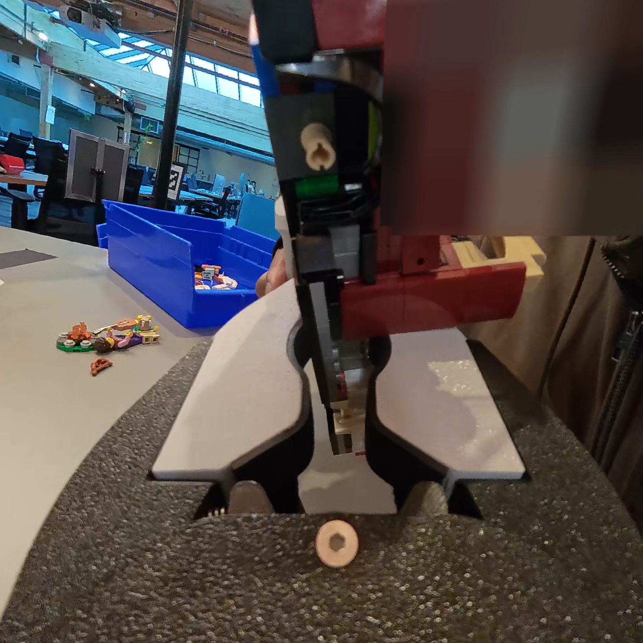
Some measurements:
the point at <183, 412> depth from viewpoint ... 3.0 inches
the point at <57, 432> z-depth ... 9.0 inches
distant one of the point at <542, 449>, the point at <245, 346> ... the point at <245, 346>
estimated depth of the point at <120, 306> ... 17.3 inches
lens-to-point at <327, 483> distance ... 9.4 inches
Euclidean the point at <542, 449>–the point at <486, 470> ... 0.5 inches
